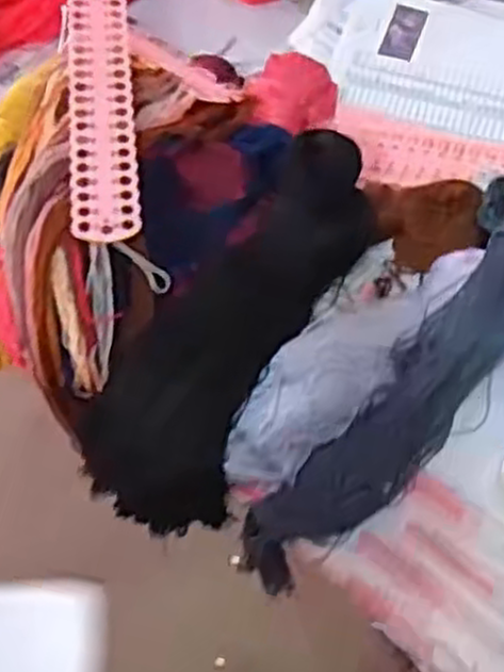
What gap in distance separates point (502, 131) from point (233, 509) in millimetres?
452

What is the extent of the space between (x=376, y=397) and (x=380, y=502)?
0.086 metres

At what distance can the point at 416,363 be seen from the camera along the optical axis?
685 mm

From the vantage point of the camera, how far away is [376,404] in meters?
0.682

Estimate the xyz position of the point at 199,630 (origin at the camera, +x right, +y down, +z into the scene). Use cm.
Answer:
(-7.1, 40.2, 114.2)

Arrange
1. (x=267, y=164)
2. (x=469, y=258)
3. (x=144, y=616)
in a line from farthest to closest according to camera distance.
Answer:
(x=144, y=616) → (x=267, y=164) → (x=469, y=258)

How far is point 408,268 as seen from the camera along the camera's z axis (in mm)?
770

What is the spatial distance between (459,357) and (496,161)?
0.771 ft

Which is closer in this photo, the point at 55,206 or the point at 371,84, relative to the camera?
the point at 55,206

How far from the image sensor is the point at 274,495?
2.240ft

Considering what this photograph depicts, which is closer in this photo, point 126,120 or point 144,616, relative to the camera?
point 126,120

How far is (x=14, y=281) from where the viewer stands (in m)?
0.730

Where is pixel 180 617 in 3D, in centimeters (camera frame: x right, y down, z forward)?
(-9.7, 38.2, 113.8)

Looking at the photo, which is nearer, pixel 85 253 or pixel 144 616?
pixel 85 253

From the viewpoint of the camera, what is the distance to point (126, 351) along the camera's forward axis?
2.335 feet

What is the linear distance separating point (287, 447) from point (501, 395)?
0.638 ft

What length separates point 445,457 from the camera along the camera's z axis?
70.7 centimetres

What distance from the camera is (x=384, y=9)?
0.877 m

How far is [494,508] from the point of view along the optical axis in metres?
0.675

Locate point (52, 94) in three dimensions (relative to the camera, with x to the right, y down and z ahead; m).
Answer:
(-0.187, -0.228, 0.775)

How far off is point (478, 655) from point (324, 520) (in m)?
0.153

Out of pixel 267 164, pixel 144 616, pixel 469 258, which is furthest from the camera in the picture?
pixel 144 616

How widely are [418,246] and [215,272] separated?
0.190m
